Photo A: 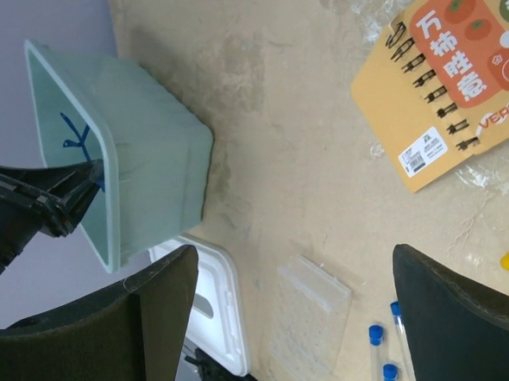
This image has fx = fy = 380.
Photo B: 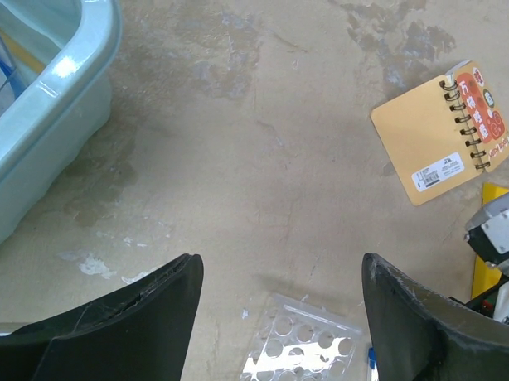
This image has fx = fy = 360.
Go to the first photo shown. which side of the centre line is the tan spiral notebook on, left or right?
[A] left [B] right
B
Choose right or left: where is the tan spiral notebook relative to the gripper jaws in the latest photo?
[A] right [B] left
A
